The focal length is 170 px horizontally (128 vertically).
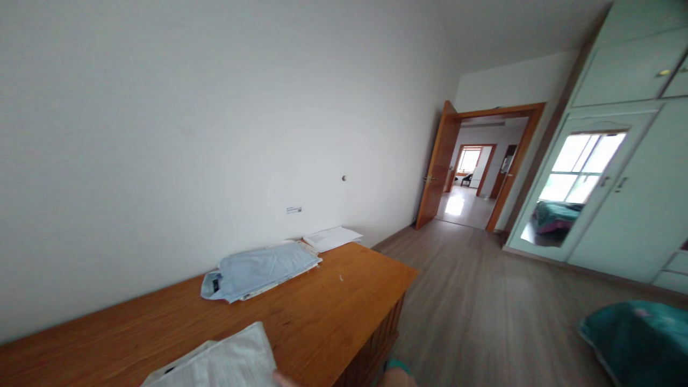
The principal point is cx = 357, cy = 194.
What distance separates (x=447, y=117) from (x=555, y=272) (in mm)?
2250

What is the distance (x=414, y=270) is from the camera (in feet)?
2.419

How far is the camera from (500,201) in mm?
2396

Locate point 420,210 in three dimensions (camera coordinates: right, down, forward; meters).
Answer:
(0.840, 0.283, 2.211)

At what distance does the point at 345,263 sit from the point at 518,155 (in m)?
2.626

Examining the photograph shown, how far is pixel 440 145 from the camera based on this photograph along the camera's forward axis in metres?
1.856

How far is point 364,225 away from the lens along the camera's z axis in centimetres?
170.0

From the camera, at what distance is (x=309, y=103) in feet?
4.747

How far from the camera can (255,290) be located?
0.551 m

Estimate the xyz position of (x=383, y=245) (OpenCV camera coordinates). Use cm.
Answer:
(28.3, 72.4, 179.3)

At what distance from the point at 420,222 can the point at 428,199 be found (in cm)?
45.7

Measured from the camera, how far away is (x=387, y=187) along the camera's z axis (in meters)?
1.791

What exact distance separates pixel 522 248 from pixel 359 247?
6.618ft

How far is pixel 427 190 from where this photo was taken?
2069mm

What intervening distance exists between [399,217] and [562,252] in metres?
1.657

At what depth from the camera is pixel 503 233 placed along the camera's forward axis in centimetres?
239.9

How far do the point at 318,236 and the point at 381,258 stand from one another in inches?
16.49

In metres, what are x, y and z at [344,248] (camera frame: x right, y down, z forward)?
(-0.066, 0.375, 0.875)
